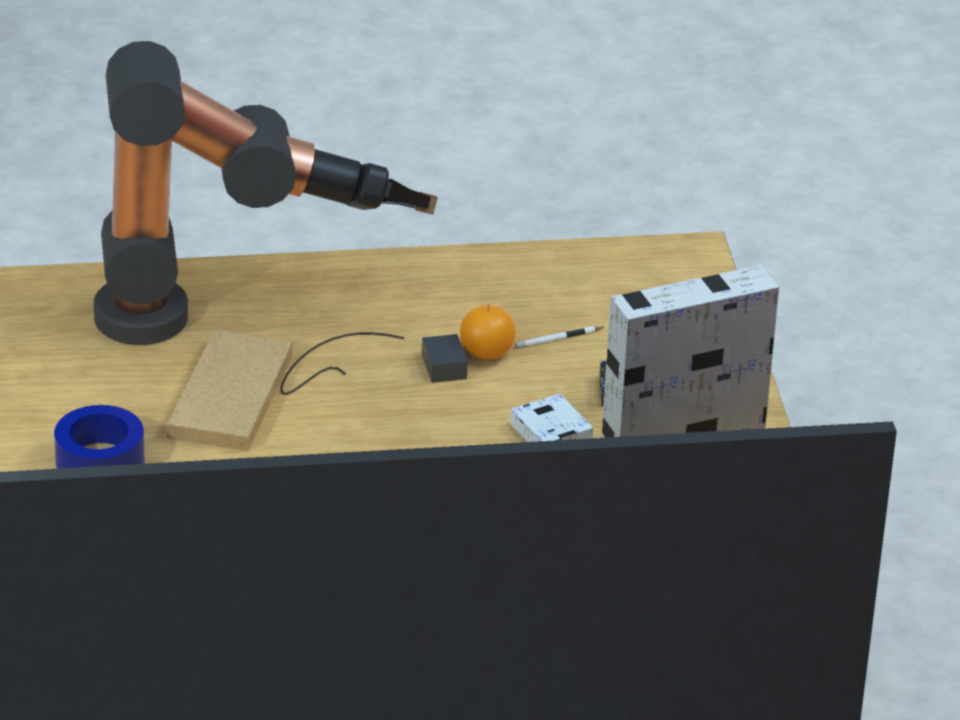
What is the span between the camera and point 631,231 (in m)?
6.200

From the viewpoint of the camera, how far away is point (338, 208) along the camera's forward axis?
6.231 m

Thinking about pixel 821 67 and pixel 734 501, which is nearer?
pixel 734 501

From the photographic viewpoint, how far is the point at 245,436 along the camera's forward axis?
4575mm

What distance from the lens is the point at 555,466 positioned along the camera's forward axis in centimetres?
410.7

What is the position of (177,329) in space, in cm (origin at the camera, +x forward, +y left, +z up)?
(478.6, 41.0, 4.1)

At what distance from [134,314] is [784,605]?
1.034 meters

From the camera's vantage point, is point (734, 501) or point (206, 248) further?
point (206, 248)

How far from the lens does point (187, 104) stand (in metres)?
4.610

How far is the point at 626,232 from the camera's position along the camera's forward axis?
619.7 centimetres

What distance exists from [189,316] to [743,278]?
82.3cm

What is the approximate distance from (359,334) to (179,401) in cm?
30.3

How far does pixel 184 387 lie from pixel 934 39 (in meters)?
2.521

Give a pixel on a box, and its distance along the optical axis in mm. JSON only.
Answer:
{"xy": [691, 356], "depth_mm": 4451}

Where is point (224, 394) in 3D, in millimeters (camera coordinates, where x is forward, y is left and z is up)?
(4648, 336, -45)

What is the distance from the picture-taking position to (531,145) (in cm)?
642.1

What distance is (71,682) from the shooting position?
4.198 metres
